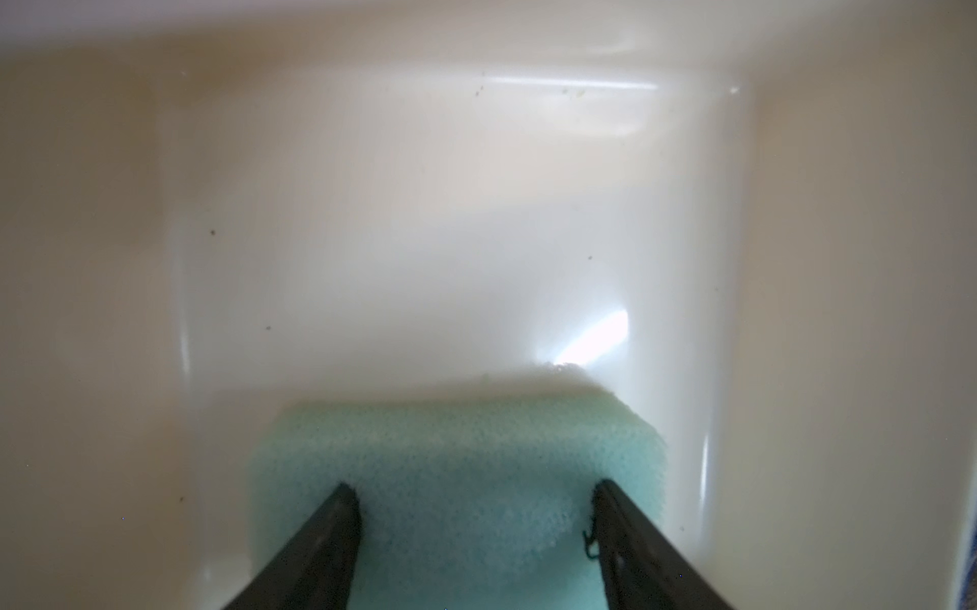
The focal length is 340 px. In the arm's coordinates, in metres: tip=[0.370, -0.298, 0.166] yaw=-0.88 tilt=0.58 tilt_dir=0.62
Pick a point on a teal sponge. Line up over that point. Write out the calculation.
Teal sponge: pixel (473, 479)
Spot straight below the gripper: (477, 497)
Gap right in the picture ≈ -0.001 m
Gap up in the picture ≈ 0.006 m
Picture right, in the arm's axes = (cos(yaw), sin(yaw)) = (cos(-0.88), sin(-0.88)) = (0.637, -0.771)
Picture up, in the arm's axes = (-sin(yaw), cos(yaw)) = (0.771, 0.637)
Move = gap right × picture right + gap up × picture up = -0.001 × (0.637, -0.771) + 0.006 × (0.771, 0.637) = (0.004, 0.005) m
Goal = tip + move = (0.370, -0.298) + (0.004, 0.005) = (0.374, -0.293) m
Distance to move = √(0.004² + 0.005²) = 0.006 m
Lined up to begin with (within 0.02 m)? 0.006 < 0.02, so yes
